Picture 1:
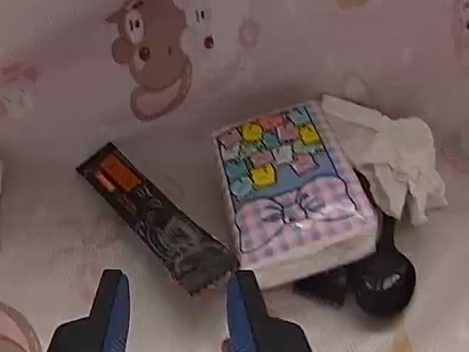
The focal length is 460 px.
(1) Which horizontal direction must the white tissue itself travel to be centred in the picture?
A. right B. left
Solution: B
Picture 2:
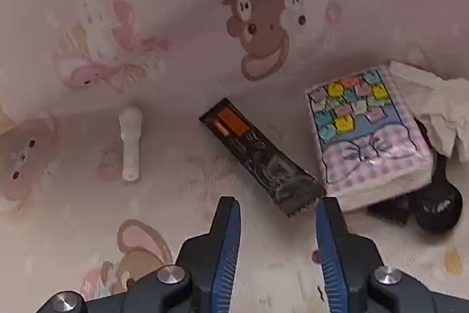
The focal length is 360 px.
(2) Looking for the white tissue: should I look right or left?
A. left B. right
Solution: B
